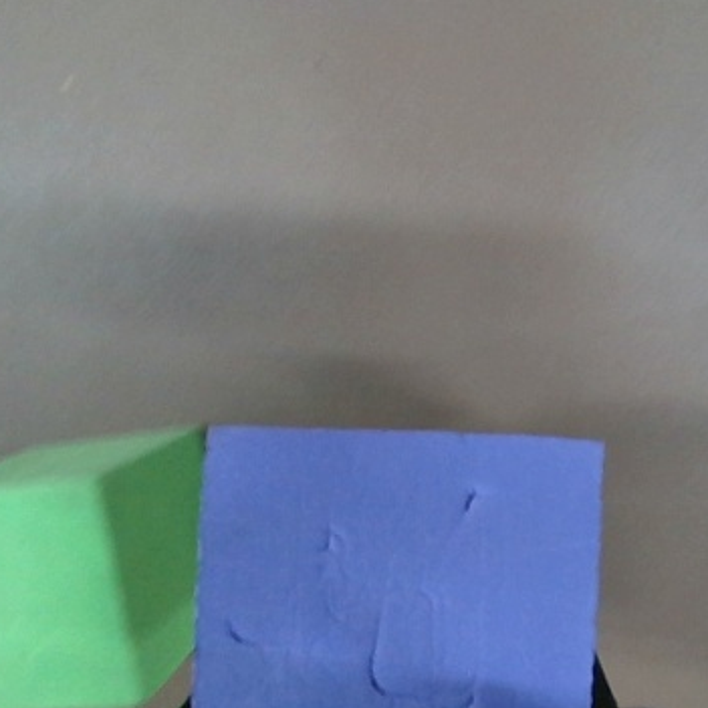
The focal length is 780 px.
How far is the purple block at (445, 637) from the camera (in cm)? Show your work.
Actual size ≈ 6.0 cm
Edge pixels: (199, 625), (594, 645)
Size in the image = √((594 - 199)² + (645 - 625)²) = 396 px
Distance from the camera = focal length × actual size / size in the image = 780 × 6.0 / 396 = 11.8 cm
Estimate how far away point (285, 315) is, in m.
0.24
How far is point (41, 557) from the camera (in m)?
0.19
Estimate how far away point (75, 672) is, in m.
0.19
